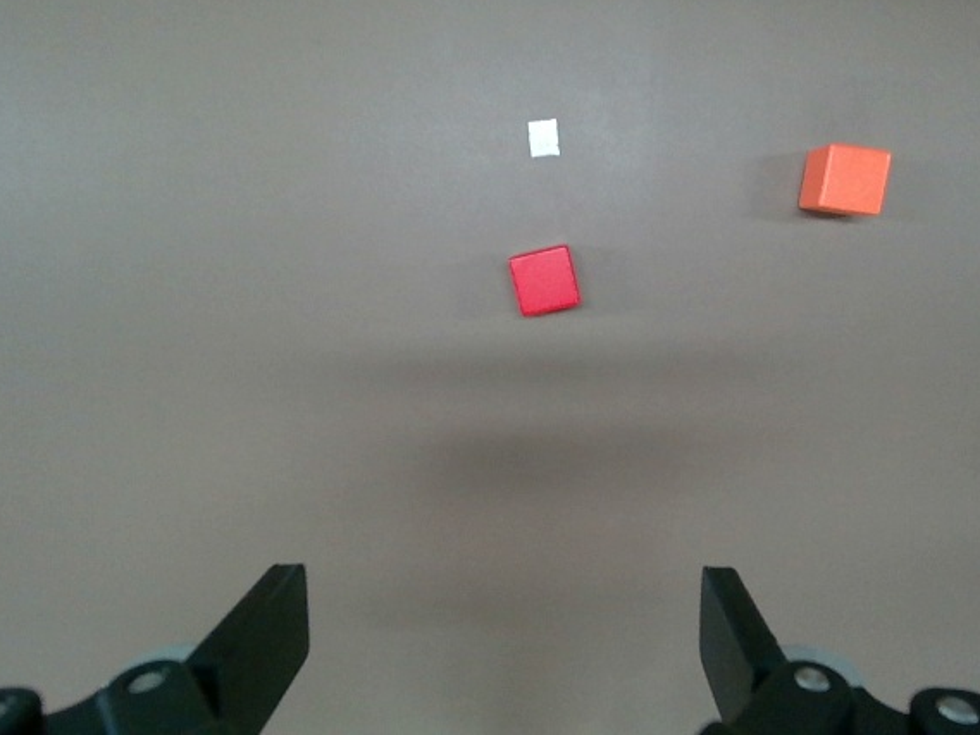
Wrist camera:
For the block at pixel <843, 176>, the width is 2.4 in.
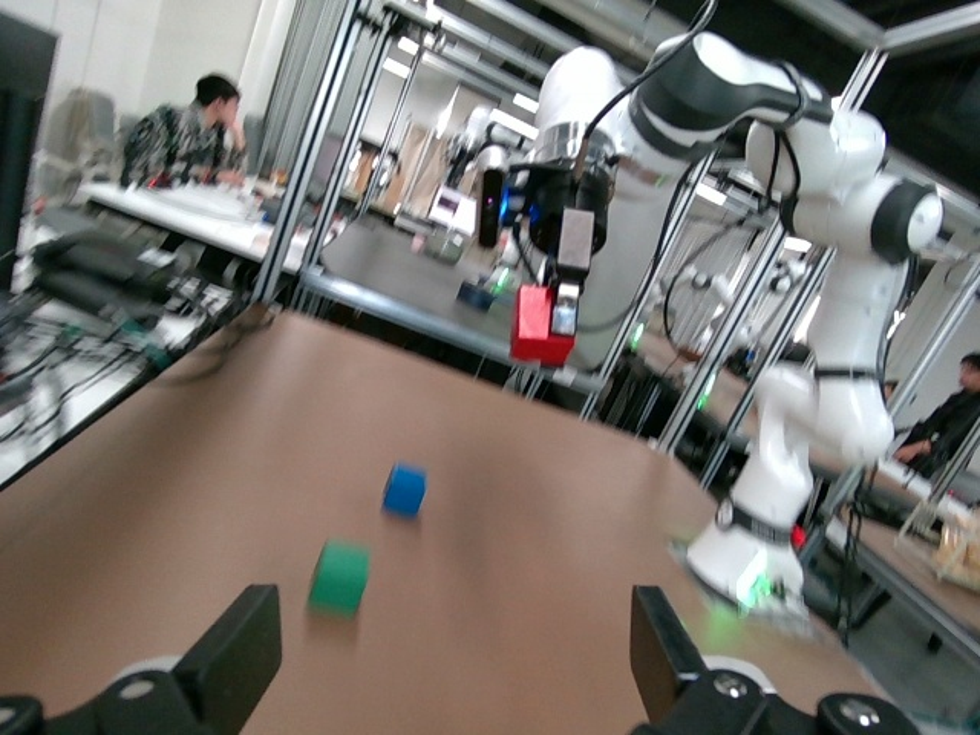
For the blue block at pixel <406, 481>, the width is 2.1 in.
